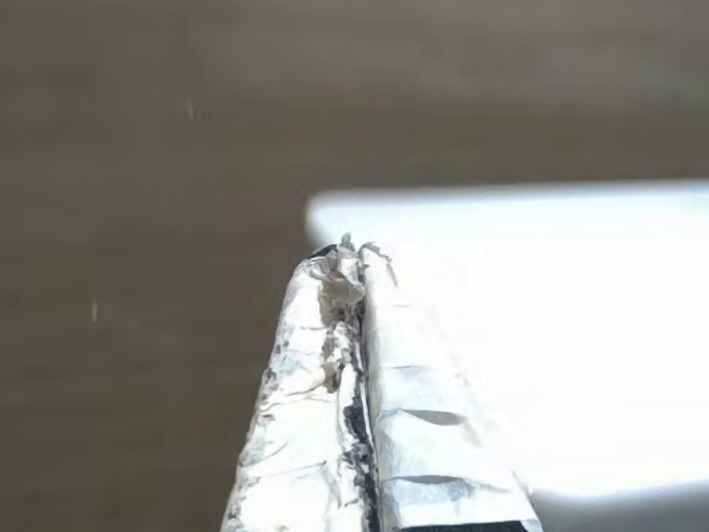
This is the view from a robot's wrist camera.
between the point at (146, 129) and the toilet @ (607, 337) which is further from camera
point at (146, 129)
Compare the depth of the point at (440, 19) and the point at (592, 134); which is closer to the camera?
point at (440, 19)
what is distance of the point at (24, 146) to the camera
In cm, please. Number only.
32.7
